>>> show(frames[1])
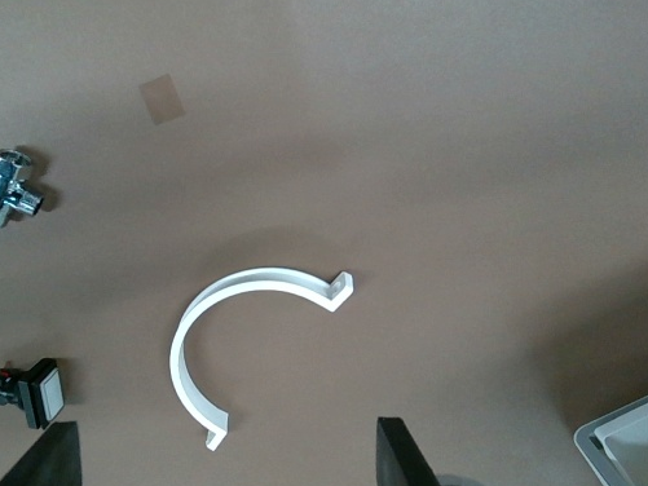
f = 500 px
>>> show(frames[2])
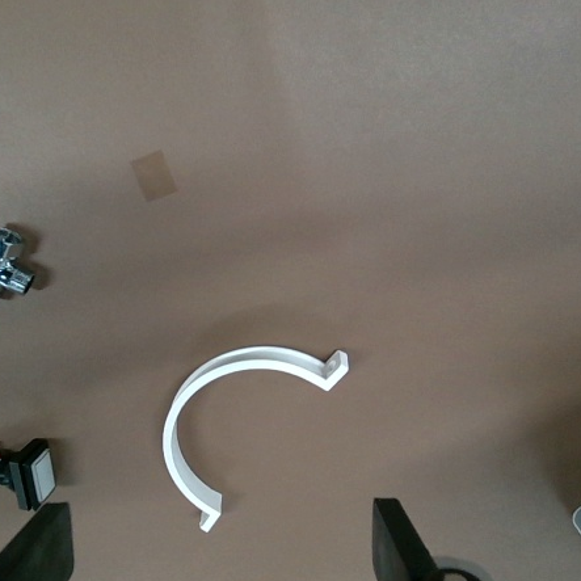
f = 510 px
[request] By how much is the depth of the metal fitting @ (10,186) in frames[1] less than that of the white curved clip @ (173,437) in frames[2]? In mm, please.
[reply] 59 millimetres
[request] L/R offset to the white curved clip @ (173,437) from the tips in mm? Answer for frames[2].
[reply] 59 millimetres left
